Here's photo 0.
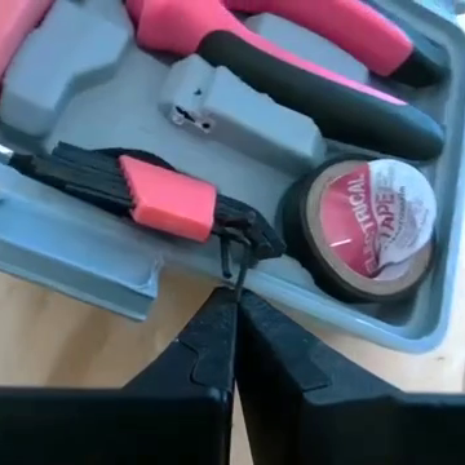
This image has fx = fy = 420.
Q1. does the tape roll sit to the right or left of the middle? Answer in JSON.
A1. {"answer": "right"}

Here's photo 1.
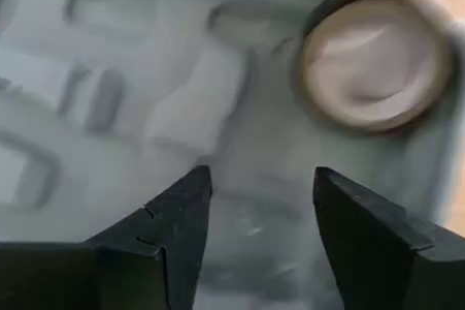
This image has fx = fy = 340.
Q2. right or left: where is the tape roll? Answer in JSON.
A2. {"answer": "right"}

